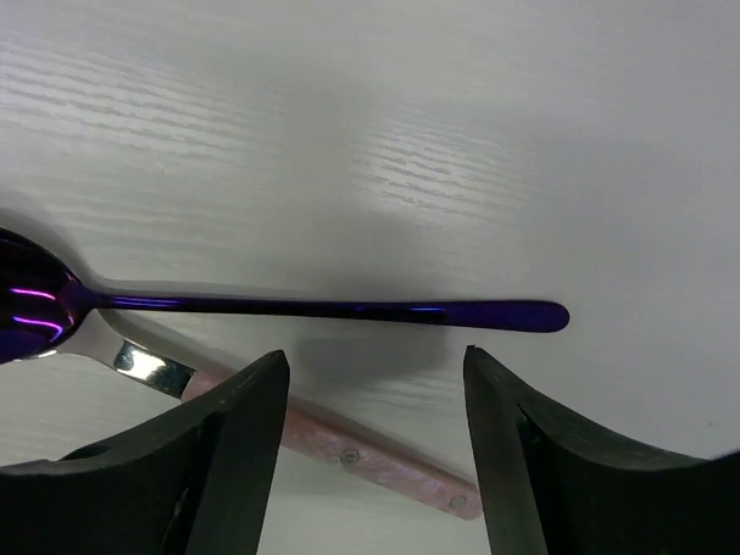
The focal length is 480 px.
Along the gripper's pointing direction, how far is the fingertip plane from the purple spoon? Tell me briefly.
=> 0.3 inches more.
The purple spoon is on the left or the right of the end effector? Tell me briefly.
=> Should be left.
